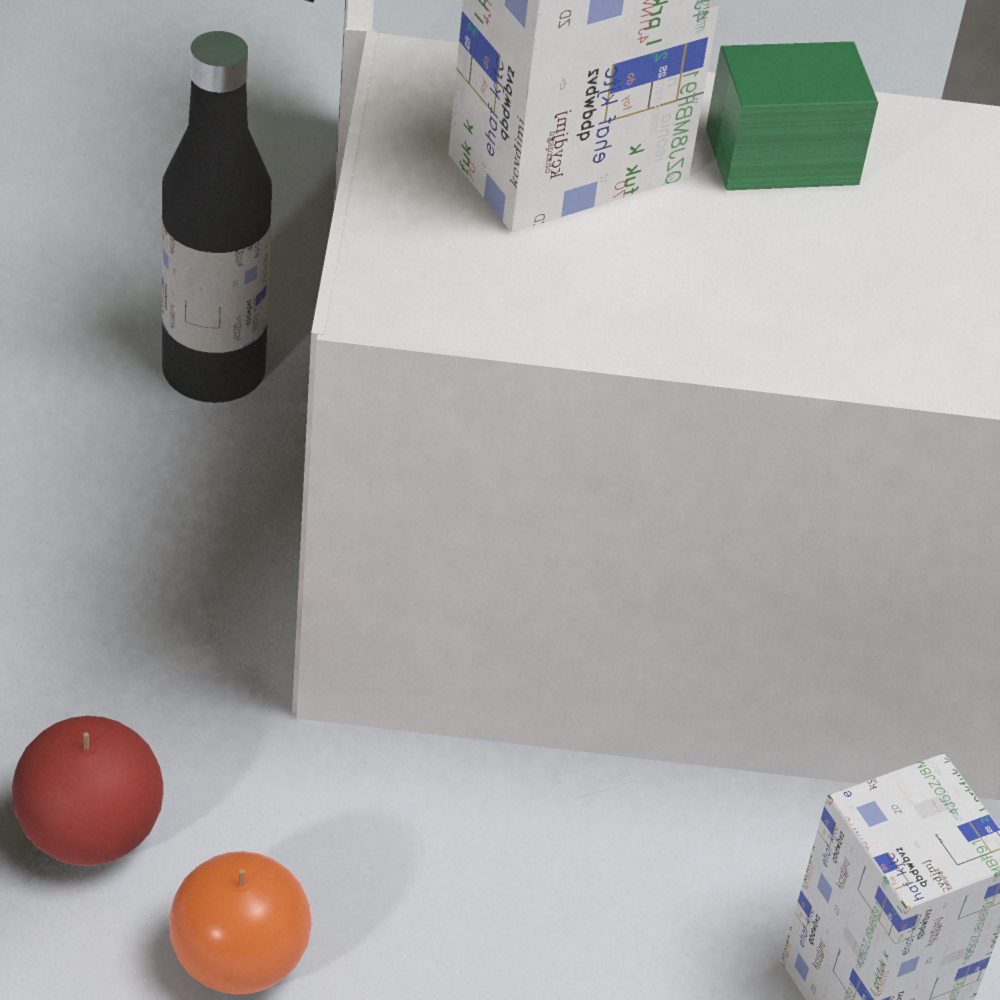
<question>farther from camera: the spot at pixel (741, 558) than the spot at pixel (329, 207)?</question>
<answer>nope</answer>
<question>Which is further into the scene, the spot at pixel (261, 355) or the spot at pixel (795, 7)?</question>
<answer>It would be the spot at pixel (795, 7).</answer>
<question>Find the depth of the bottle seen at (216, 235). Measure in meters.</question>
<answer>Depth: 1.52m.</answer>
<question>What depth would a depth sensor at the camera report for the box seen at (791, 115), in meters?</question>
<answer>Around 1.33m.</answer>
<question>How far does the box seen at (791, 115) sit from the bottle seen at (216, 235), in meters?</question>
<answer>Best guess: 0.35m.</answer>
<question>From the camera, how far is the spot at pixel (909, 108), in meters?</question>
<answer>That's 1.42m.</answer>
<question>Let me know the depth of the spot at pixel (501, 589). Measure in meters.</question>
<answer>1.38m from the camera.</answer>
